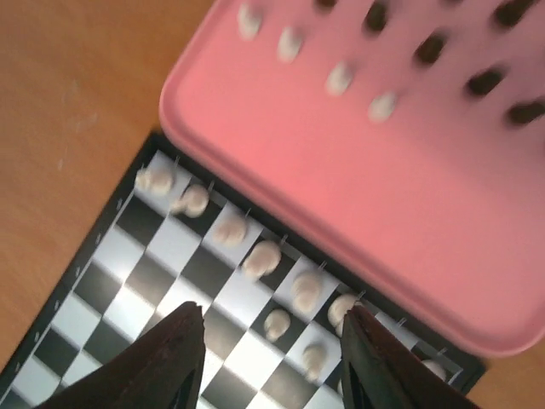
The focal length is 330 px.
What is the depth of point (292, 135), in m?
0.241
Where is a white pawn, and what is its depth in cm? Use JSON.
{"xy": [277, 323], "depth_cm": 23.1}
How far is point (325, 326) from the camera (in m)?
0.227
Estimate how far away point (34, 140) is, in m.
0.275
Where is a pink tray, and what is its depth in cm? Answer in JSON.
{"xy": [424, 199], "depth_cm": 22.9}
